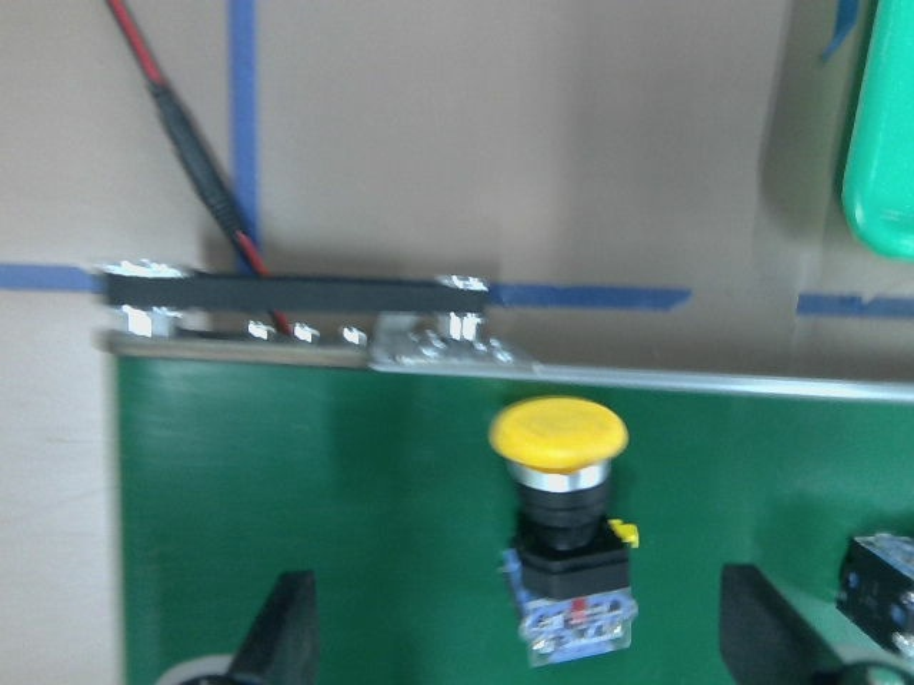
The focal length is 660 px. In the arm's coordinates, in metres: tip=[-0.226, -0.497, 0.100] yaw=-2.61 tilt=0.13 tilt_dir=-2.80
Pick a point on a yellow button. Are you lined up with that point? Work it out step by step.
Yellow button: at (547, 434)
Going straight down, the gripper lands at: (477, 497)
Gap right in the picture ≈ 0.021 m
Gap up in the picture ≈ 0.022 m
Picture right, in the arm's axes = (cos(yaw), sin(yaw)) = (cos(-2.61), sin(-2.61)) = (-0.862, -0.507)
Picture up, in the arm's axes = (-sin(yaw), cos(yaw)) = (0.507, -0.862)
Move = gap right * picture right + gap up * picture up = 0.021 * (-0.862, -0.507) + 0.022 * (0.507, -0.862) = (-0.007, -0.030) m
Target = tip + move = (-0.226, -0.497) + (-0.007, -0.030) = (-0.233, -0.527) m
Length of the move = sqrt((-0.007)^2 + (-0.030)^2) = 0.031 m
Lined up (within 0.02 m)? 0.031 >= 0.02, so no
